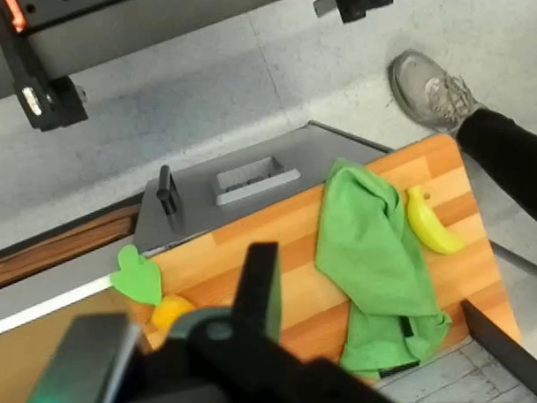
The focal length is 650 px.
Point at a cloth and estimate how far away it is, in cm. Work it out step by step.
Location: (367, 252)
Edges: (340, 159), (403, 367)
Span in the image = √((403 - 340)² + (367 - 159)²) = 217 px
Physical span ≈ 25.1 cm
Distance = focal length · physical span / span in the image = 650 · 25.1 / 217 = 75.2 cm
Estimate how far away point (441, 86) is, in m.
1.223
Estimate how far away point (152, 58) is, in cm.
120.0
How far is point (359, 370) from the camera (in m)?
0.746
